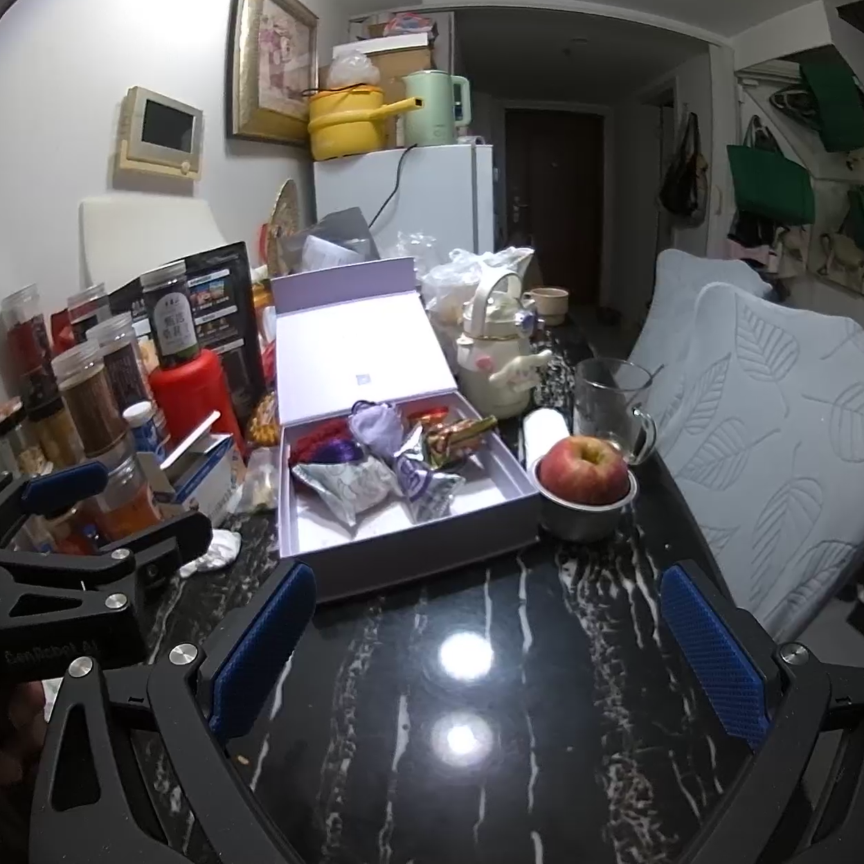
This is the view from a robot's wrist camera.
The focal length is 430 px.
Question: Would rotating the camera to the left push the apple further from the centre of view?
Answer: yes

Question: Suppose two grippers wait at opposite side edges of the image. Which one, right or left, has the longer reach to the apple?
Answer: left

